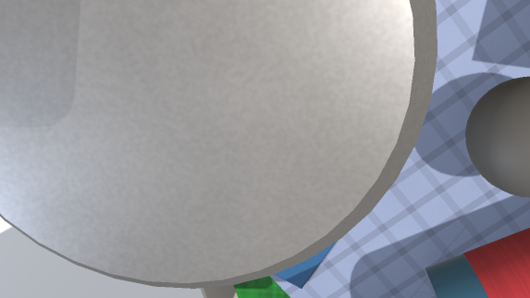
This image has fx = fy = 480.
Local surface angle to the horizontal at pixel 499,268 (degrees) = 84
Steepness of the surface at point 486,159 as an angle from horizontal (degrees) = 63
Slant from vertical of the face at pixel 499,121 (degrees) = 28
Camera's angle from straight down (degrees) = 22
